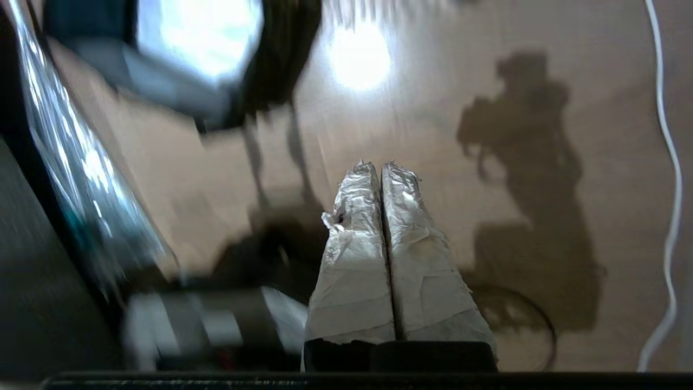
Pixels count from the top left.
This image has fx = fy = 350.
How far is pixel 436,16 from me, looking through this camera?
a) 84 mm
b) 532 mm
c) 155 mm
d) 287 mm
b
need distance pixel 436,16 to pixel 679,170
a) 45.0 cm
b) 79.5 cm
a
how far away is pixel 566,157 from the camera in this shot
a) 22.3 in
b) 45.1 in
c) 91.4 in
a
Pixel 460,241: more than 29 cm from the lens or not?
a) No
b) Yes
b
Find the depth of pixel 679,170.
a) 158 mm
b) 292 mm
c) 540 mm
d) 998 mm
c
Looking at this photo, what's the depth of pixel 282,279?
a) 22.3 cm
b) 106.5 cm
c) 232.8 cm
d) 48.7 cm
d
